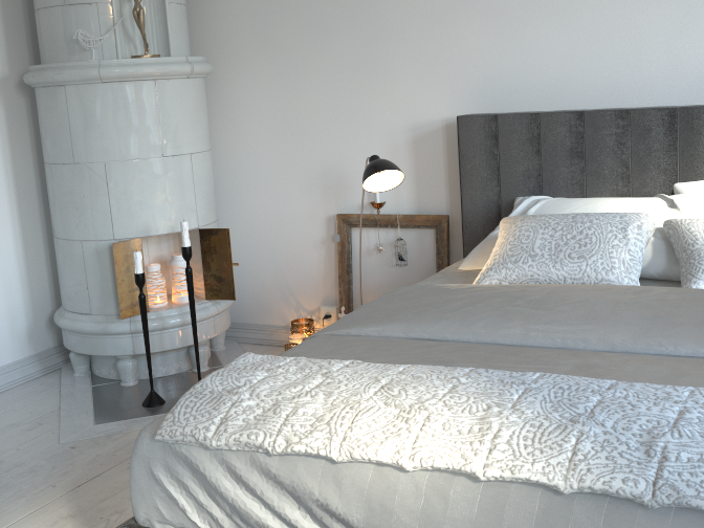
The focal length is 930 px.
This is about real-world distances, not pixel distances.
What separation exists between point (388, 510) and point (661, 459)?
48 cm

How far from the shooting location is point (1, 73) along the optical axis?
4009 millimetres

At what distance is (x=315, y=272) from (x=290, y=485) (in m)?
2.54

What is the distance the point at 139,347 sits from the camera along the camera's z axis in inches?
153

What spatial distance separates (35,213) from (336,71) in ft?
4.89

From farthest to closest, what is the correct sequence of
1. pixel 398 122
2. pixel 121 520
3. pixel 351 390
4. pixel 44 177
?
pixel 44 177, pixel 398 122, pixel 121 520, pixel 351 390

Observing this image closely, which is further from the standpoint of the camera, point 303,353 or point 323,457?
point 303,353

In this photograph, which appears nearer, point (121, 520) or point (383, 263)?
point (121, 520)

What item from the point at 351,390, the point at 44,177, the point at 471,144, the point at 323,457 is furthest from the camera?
the point at 44,177

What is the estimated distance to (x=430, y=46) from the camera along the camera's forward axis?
12.4 feet

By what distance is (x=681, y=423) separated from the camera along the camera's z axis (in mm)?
1566

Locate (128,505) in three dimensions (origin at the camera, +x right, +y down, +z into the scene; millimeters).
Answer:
(-666, 720, 2820)

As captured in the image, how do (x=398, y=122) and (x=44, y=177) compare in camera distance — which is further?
(x=44, y=177)

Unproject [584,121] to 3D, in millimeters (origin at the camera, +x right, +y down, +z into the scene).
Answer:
(854, -526, 3374)

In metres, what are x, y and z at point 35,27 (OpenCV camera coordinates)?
(-1.40, -1.05, 4.16)

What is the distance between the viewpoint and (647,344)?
2.14 metres

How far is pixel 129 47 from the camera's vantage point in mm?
3840

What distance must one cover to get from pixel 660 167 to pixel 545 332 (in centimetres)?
130

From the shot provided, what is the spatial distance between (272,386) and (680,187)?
75.5 inches

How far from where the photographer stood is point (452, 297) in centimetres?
261

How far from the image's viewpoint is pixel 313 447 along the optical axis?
1.74m

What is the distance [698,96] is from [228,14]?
6.83 feet

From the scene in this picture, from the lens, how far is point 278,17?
4076 millimetres
